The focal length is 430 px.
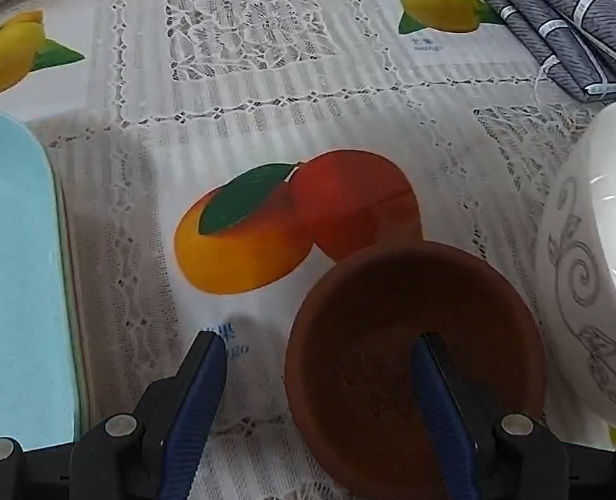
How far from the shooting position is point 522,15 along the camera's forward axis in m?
0.201

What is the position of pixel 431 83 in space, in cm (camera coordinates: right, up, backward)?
(5.7, 7.7, -18.4)

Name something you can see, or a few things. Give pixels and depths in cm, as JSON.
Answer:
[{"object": "round brown clay bowl", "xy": [362, 298], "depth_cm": 11.8}]

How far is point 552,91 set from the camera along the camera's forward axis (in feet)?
0.631

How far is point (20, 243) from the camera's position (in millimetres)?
119

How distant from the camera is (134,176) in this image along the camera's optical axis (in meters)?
0.149

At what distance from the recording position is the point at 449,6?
0.699 feet

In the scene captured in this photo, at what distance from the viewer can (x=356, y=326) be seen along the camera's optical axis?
0.393 feet

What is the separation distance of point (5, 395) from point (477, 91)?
0.748 ft

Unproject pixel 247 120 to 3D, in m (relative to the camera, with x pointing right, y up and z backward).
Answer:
(-0.024, 0.051, -0.165)

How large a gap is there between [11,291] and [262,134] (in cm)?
10.8

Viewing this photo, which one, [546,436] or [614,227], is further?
[614,227]

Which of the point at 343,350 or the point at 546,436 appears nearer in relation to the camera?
the point at 546,436

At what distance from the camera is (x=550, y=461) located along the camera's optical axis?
0.062 meters

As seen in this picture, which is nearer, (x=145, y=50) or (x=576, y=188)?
(x=576, y=188)

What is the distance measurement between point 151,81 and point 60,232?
97 mm

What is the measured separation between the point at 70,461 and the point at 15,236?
88 millimetres

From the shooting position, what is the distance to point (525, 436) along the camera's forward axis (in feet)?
0.230
